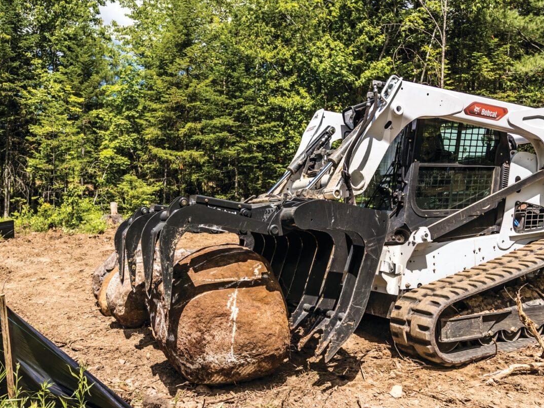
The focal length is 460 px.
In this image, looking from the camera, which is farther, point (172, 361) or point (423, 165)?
point (423, 165)

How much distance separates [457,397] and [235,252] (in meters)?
2.24

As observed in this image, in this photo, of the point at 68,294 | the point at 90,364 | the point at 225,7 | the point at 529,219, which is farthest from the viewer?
the point at 225,7

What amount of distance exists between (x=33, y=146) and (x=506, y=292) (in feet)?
74.4

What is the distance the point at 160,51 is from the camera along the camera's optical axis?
19330 mm

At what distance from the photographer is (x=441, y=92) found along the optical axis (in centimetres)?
472

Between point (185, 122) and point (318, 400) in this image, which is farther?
point (185, 122)

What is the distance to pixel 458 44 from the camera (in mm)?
19305

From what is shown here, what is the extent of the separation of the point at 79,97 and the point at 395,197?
2157 cm

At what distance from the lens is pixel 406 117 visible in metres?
4.58

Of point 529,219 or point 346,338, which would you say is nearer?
point 346,338

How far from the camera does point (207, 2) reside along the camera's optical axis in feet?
75.5

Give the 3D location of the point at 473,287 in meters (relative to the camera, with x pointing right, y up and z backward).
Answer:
(1.94, -0.81, -4.55)

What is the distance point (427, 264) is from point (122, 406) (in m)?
3.35

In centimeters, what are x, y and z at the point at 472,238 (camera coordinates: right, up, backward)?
(220, -39, -523)

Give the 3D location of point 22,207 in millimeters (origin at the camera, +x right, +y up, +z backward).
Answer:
(-11015, -144, -19853)

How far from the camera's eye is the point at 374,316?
573 cm

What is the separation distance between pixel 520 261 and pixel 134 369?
4.14 meters

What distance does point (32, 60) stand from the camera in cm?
2271

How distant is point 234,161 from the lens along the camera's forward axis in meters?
21.0

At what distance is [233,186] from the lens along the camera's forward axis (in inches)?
864

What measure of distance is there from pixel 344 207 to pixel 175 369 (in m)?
2.07

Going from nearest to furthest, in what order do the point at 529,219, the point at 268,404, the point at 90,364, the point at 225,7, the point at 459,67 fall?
the point at 268,404
the point at 90,364
the point at 529,219
the point at 459,67
the point at 225,7
